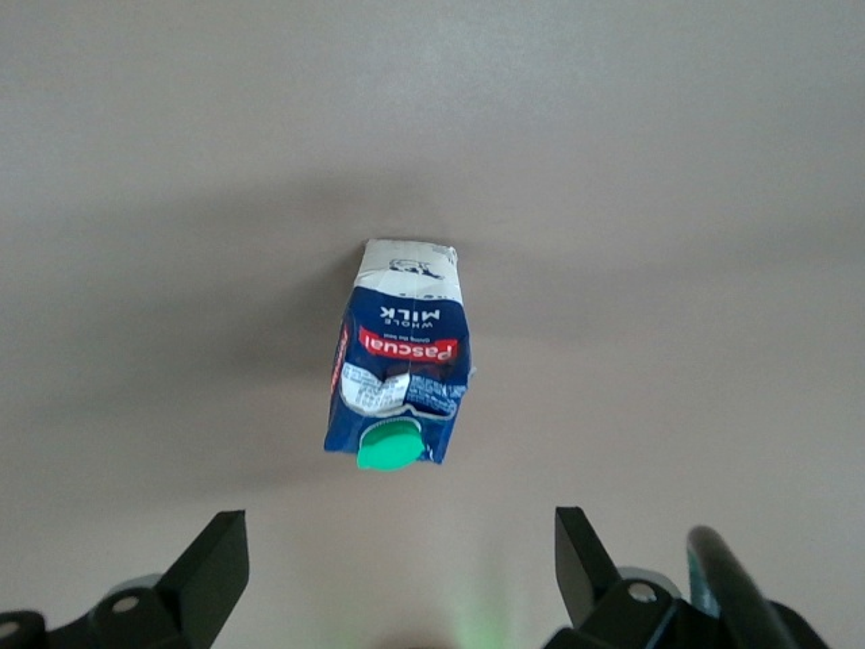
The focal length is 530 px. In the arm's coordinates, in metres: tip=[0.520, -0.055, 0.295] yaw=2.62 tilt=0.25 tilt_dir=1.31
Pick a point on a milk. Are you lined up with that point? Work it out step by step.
Milk: at (398, 368)
Where the gripper would land: (398, 377)
Offset right in the image ≈ 0.001 m
Offset up in the image ≈ 0.000 m
Image right, in the arm's axes = (cos(yaw), sin(yaw)) = (cos(2.62), sin(2.62)) = (-0.867, 0.498)
Image up, in the arm's axes = (-sin(yaw), cos(yaw)) = (-0.498, -0.867)
Move = offset right · image right + offset up · image up = 0.001 · (-0.867, 0.498) + 0.000 · (-0.498, -0.867) = (-0.001, 0.000) m
Goal = tip + move = (0.520, -0.055) + (-0.001, 0.000) = (0.519, -0.055) m
Distance to move = √((-0.001)² + 0.000²) = 0.001 m
Lined up (within 0.02 m)? 0.001 < 0.02, so yes
